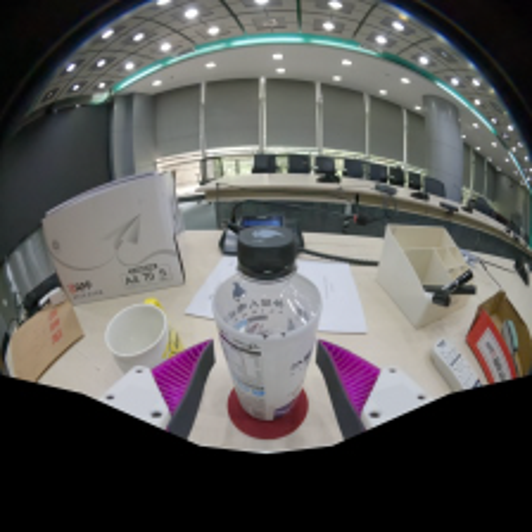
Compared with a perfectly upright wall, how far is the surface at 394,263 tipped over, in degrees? 0
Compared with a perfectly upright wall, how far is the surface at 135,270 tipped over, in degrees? 2
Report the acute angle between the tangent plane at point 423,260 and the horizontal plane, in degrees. 89
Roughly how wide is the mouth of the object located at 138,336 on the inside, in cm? 7.6
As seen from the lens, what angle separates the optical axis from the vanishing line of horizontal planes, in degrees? 31
